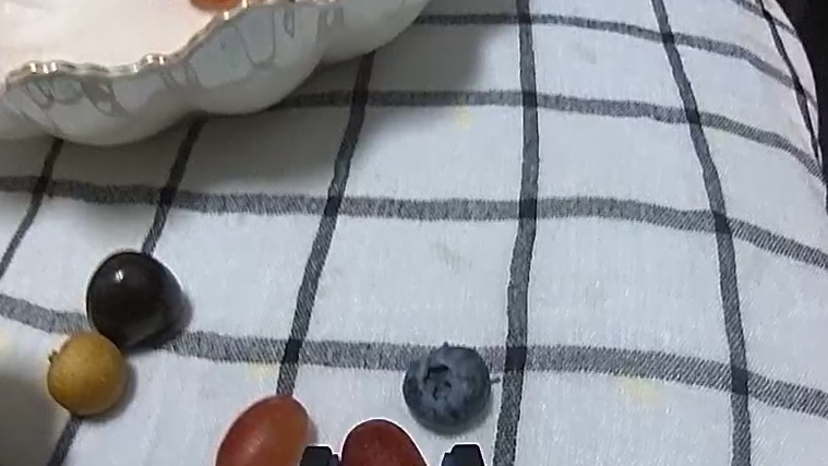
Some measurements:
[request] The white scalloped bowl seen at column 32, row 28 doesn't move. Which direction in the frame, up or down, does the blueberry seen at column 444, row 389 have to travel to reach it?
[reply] up
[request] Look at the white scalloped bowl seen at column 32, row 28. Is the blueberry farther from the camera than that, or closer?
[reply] closer
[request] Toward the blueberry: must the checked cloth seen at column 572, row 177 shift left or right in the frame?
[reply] left
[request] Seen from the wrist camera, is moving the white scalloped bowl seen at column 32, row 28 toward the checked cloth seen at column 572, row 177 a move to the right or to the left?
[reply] right
